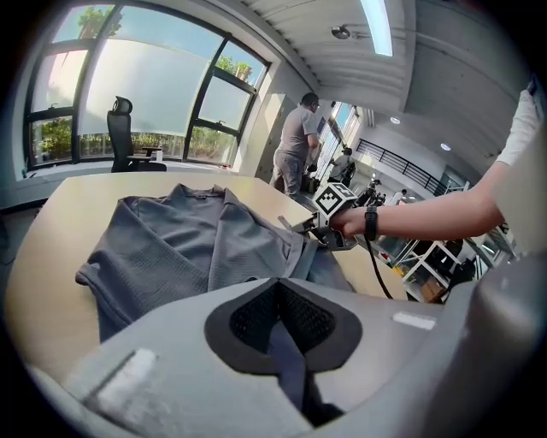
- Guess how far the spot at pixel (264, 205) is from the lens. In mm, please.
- 509 millimeters
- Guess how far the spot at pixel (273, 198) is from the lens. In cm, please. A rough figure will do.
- 62 centimeters
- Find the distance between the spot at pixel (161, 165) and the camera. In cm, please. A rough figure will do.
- 115 centimeters
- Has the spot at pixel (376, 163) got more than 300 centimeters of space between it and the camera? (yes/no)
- Yes
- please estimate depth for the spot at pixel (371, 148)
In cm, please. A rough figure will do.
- 538 centimeters
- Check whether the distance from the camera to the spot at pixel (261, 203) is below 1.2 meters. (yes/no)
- Yes
